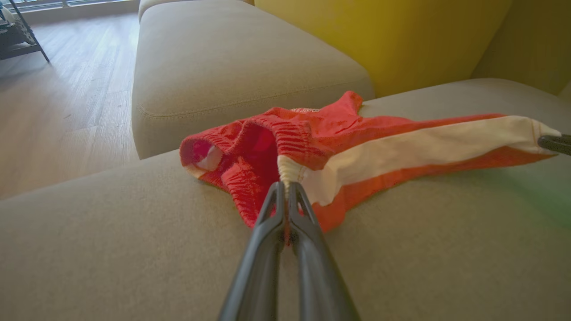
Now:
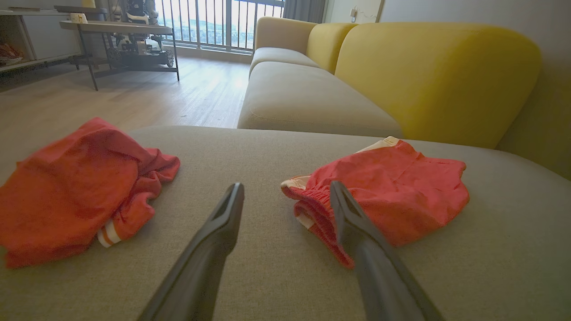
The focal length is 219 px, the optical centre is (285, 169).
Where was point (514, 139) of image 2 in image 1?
[495, 58]
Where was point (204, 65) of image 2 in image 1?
[81, 28]
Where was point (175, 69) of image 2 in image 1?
[38, 47]
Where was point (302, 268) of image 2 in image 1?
out of view
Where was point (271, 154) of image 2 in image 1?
[186, 270]
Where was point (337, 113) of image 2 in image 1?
[281, 73]
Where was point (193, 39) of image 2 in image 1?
out of view
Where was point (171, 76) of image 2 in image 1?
[36, 57]
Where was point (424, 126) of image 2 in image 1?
[397, 65]
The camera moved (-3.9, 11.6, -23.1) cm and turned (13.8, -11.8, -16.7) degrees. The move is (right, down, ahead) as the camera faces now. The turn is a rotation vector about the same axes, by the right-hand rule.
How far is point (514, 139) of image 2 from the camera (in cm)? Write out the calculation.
In image 1: (495, 58)
Lens distortion: too large to triangulate
Depth by eye ≈ 70.5 cm
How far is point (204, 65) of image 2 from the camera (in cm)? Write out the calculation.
In image 1: (81, 28)
Lens distortion: too large to triangulate
Depth by eye ≈ 294.3 cm
